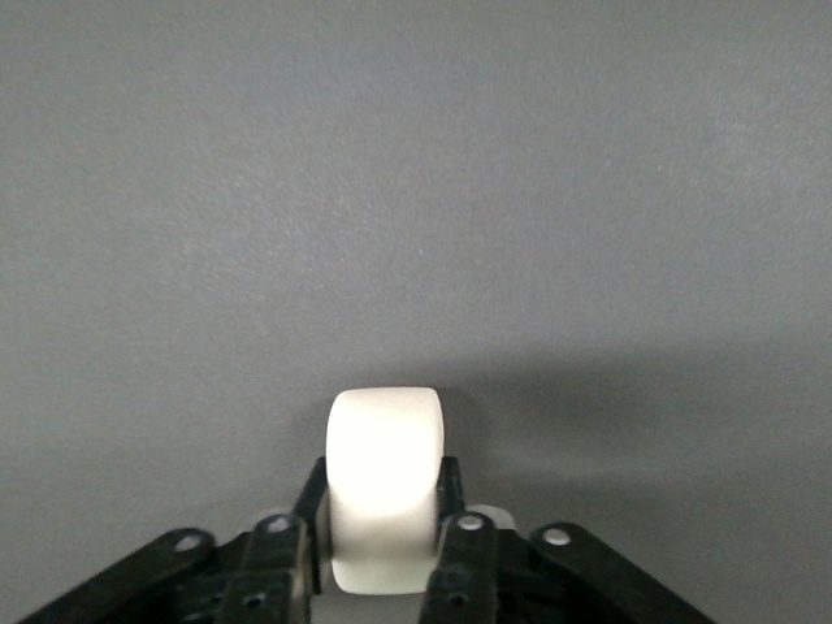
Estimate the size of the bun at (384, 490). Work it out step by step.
Physical size: about 5.8 cm
Edges: (384, 388), (384, 594)
Apparent size = 594 - 388 = 206 px
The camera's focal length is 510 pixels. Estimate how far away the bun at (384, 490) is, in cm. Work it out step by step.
Distance from the camera = focal length * physical size / apparent size = 510 * 5.8 / 206 = 14.4 cm
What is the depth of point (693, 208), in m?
0.173
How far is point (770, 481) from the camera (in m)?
0.175
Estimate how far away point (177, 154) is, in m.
0.177
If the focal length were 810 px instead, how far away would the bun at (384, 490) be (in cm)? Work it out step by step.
Distance from the camera = focal length * physical size / apparent size = 810 * 5.8 / 206 = 22.8 cm
